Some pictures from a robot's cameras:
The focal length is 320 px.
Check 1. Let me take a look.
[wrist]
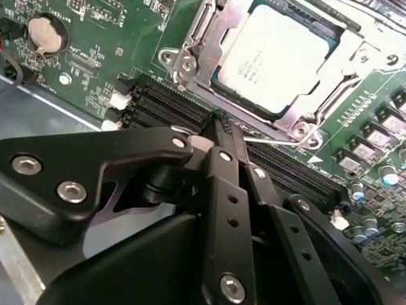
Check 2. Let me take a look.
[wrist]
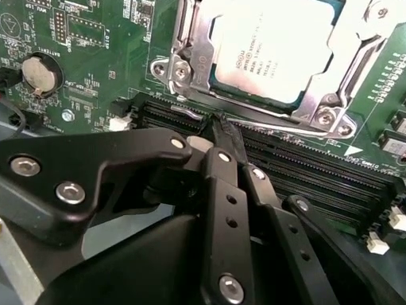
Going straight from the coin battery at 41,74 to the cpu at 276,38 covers 12.7 cm.
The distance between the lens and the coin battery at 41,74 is 17.1 cm.
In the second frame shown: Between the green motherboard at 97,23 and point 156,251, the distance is 12.4 cm.
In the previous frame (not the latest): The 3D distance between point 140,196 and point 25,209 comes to 4.8 cm.
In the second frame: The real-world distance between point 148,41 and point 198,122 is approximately 4.8 cm.
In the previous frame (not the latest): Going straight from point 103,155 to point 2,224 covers 3.0 cm.
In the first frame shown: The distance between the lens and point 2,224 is 7.0 cm.
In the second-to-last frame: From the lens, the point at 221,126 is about 15.5 cm away.
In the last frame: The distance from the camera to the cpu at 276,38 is 12.9 cm.
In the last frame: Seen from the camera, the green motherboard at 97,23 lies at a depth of 15.3 cm.
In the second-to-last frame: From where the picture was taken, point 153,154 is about 10.3 cm away.
